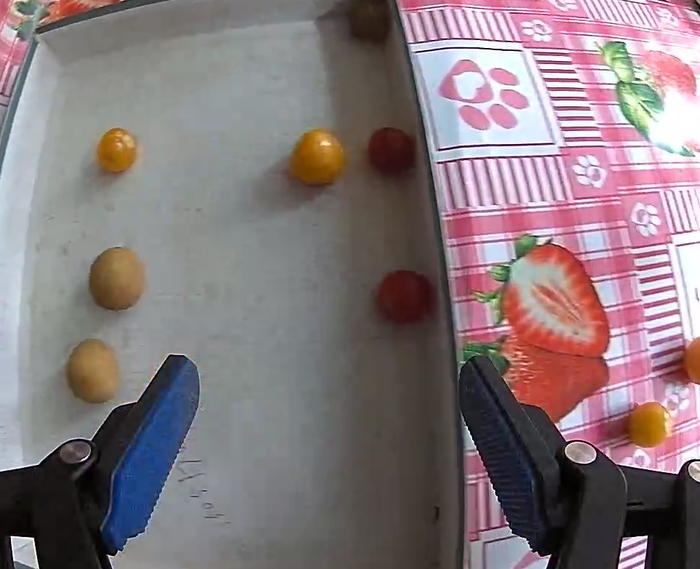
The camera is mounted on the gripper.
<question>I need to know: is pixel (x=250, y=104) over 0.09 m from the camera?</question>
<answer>Yep.</answer>
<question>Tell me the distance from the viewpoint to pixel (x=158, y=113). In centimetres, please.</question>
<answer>Roughly 20.6 cm.</answer>
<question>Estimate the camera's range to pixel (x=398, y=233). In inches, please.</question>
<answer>Depth: 7.6 in.</answer>
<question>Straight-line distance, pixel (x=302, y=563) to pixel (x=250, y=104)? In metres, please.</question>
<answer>I'd say 0.217 m.</answer>
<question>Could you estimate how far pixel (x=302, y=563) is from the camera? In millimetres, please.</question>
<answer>I'd say 168 mm.</answer>
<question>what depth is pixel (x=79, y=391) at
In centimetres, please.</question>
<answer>It's 15.9 cm away.</answer>
